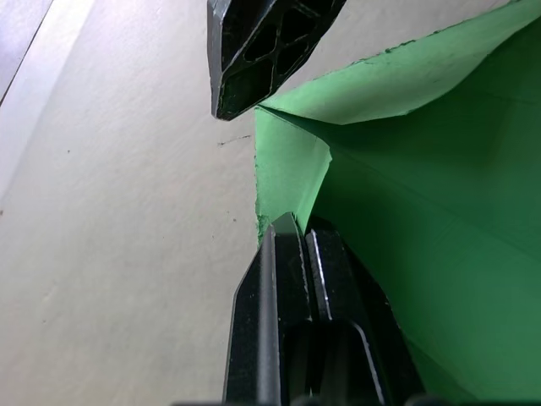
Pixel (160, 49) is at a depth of 6.9 inches.
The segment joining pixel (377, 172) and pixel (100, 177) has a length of 5.2 inches.
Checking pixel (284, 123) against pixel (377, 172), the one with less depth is pixel (377, 172).
